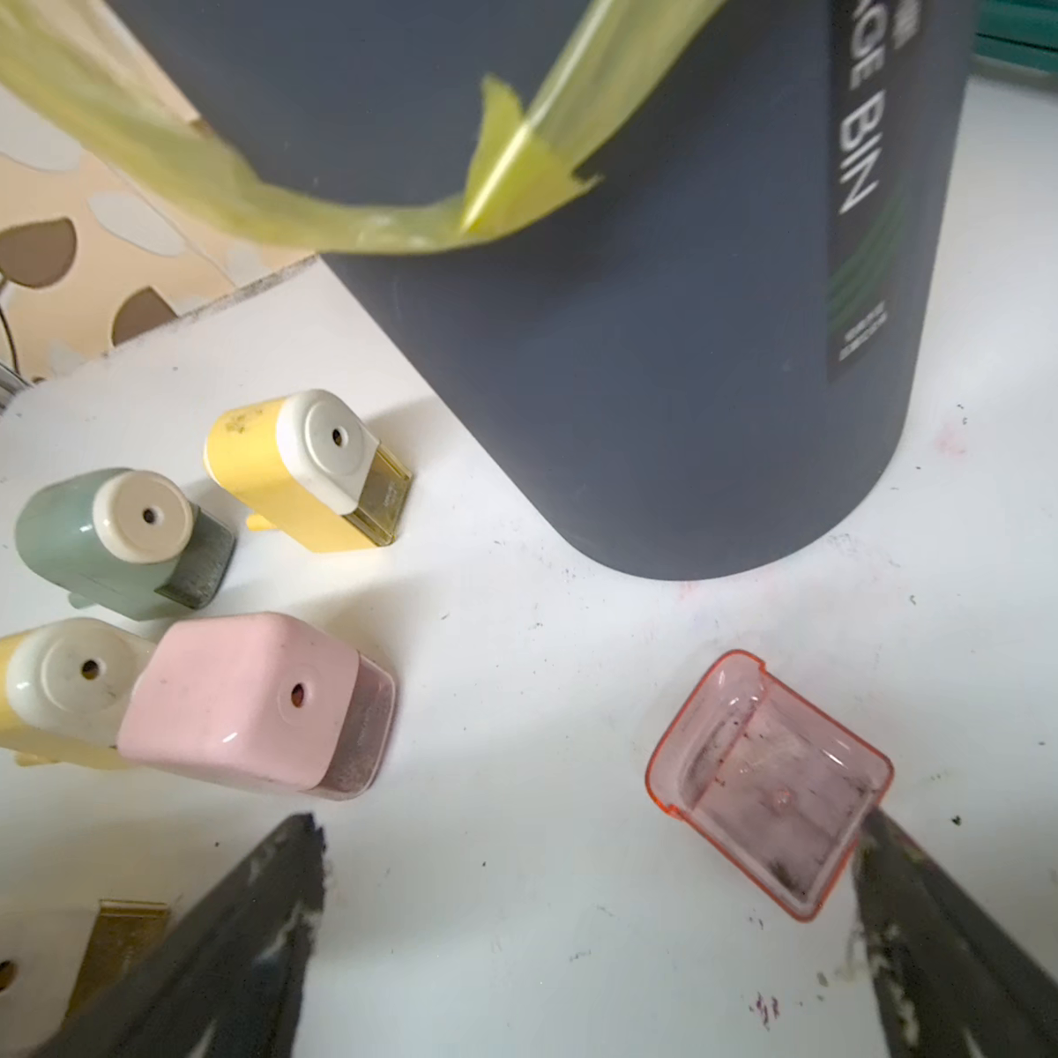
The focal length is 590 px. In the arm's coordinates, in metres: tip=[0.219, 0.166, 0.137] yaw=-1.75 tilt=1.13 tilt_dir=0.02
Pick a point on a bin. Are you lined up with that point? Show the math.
Bin: at (642, 367)
Spot straight below the gripper: (742, 922)
Gap right in the picture ≈ 0.012 m, ignoring height (the point only appears left of the landing spot because of the viewpoint)
Gap up in the picture ≈ 0.107 m
Picture right, in the arm's axes = (cos(yaw), sin(yaw)) = (cos(-1.75), sin(-1.75)) = (-0.178, -0.984)
Picture up, in the arm's axes = (-sin(yaw), cos(yaw)) = (0.984, -0.178)
Move = gap right * picture right + gap up * picture up = 0.012 * (-0.178, -0.984) + 0.107 * (0.984, -0.178) = (0.103, -0.031) m
New position = tip + move = (0.219, 0.166) + (0.103, -0.031) = (0.322, 0.135) m
Distance to move = sqrt(0.103^2 + (-0.031)^2) = 0.108 m
Lined up (within 0.02 m)? 0.108 >= 0.02, so no
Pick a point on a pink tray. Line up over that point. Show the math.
Pink tray: at (765, 783)
Spot straight below the gripper: (742, 922)
Gap right in the picture ≈ 0.013 m
Gap up in the picture ≈ 0.038 m
Picture right, in the arm's axes = (cos(yaw), sin(yaw)) = (cos(-1.75), sin(-1.75)) = (-0.178, -0.984)
Picture up, in the arm's axes = (-sin(yaw), cos(yaw)) = (0.984, -0.178)
Move = gap right * picture right + gap up * picture up = 0.013 * (-0.178, -0.984) + 0.038 * (0.984, -0.178) = (0.035, -0.020) m
New position = tip + move = (0.219, 0.166) + (0.035, -0.020) = (0.254, 0.146) m
Distance to move = sqrt(0.035^2 + (-0.020)^2) = 0.040 m
Already lined up (within 0.02 m)? 0.040 >= 0.02, so no
